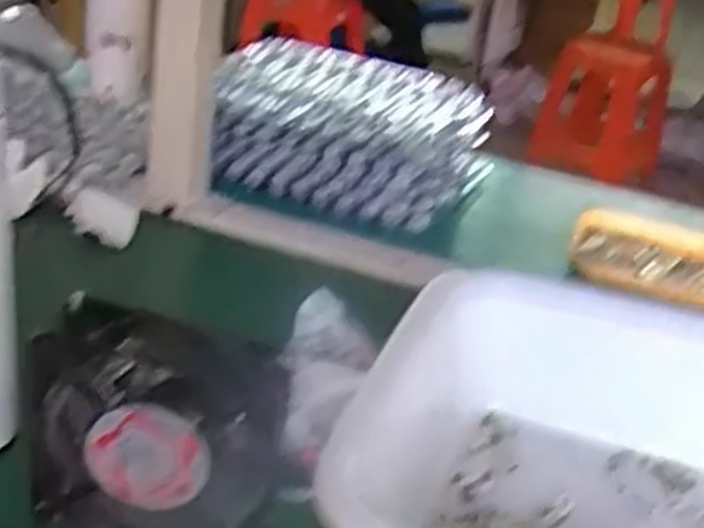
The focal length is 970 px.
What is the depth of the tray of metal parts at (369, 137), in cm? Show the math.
Edges: (215, 108), (491, 170)
Real span ~ 28.7 cm
Apparent span = sqrt((491 - 215)**2 + (170 - 108)**2) = 283 px
Depth = focal length * real span / apparent span = 970 * 28.7 / 283 = 98.4 cm
